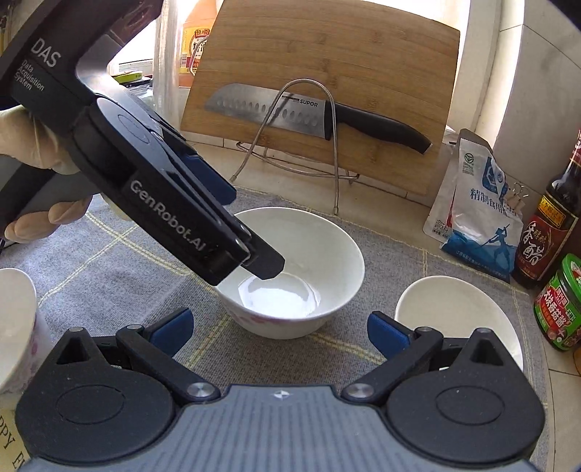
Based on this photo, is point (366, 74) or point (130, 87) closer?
point (366, 74)

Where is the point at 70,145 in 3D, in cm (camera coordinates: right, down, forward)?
(-7.7, -3.8, 7.1)

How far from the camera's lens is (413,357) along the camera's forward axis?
69mm

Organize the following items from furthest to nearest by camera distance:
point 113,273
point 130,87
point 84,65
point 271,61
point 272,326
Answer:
1. point 130,87
2. point 271,61
3. point 113,273
4. point 272,326
5. point 84,65

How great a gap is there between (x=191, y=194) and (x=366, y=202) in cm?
30.0

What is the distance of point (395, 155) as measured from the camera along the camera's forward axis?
28.2 cm

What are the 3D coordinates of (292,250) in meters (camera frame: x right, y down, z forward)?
(0.010, 0.001, 0.223)

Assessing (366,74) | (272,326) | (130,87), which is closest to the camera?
(272,326)

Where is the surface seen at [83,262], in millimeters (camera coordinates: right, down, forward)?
(-194, 13, 213)

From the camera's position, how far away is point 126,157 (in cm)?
7.9

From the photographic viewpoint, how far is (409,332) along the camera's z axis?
0.095 meters

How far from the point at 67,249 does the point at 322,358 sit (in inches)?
10.60

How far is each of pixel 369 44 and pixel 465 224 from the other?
10.12 inches

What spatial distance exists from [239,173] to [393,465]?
0.358 m

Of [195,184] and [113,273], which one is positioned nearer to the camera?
[195,184]

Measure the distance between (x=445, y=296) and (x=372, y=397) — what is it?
160mm

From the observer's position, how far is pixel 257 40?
0.292 m

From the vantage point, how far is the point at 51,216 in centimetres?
10.4

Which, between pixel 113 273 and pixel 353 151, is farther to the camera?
pixel 353 151

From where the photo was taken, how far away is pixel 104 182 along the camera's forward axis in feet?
0.253

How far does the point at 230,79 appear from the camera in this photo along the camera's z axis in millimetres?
316

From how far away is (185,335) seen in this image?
0.117 m

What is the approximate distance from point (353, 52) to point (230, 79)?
17.0 centimetres
